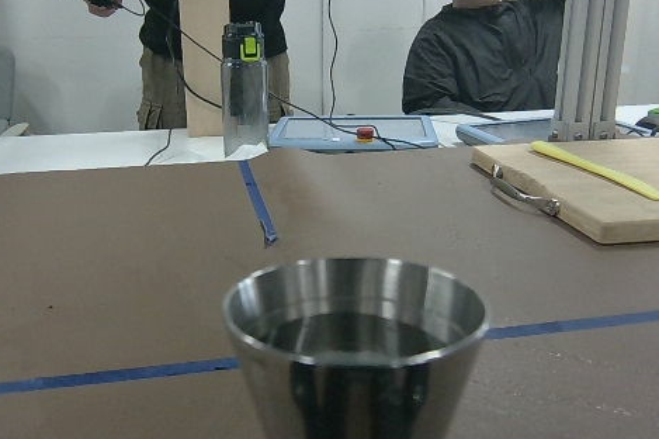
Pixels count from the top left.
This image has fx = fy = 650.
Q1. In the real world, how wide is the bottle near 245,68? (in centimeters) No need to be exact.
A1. 6 cm.

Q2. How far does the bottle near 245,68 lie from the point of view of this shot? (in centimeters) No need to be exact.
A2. 93 cm.

